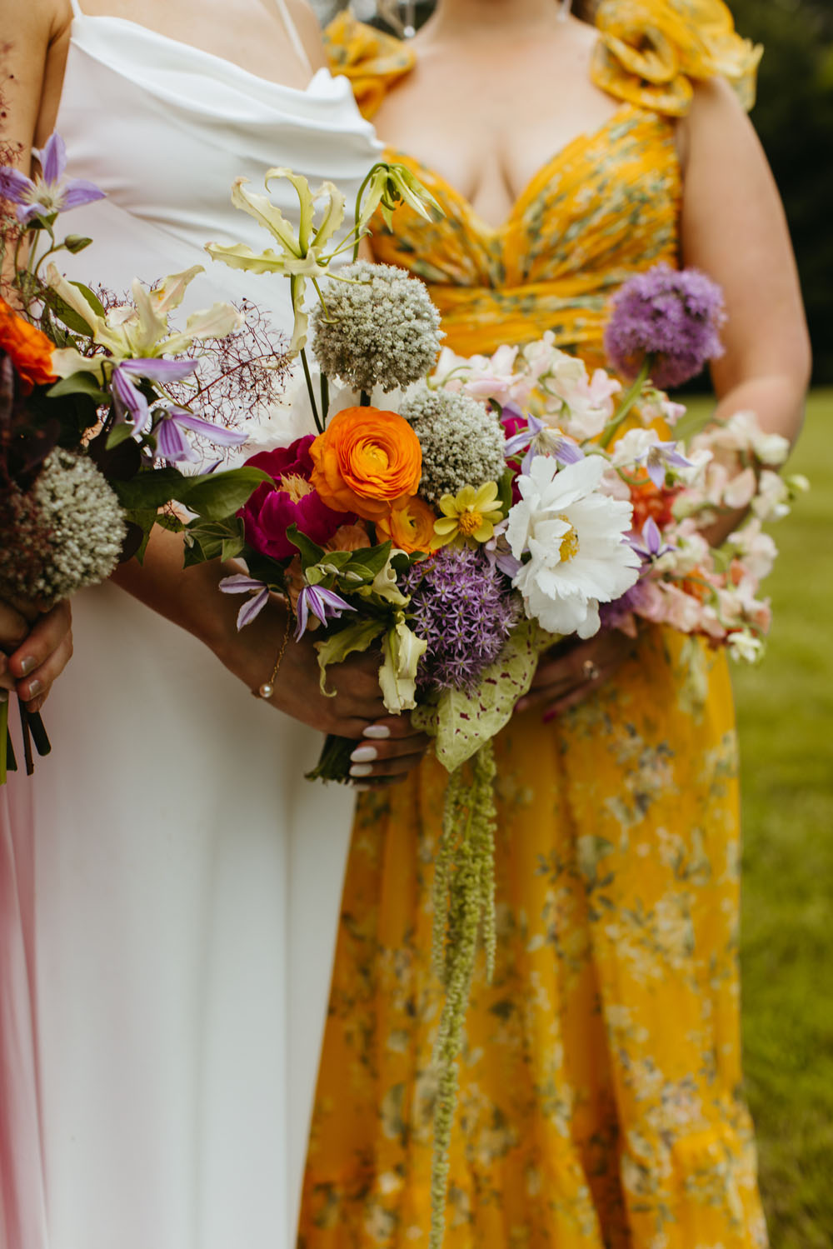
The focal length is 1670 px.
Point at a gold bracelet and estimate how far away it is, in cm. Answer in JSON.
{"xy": [277, 662], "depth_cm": 121.9}
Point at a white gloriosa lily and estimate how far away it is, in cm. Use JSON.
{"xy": [139, 322], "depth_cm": 106.8}
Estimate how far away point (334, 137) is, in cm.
137.6
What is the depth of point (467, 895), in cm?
131.7
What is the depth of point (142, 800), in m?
1.314
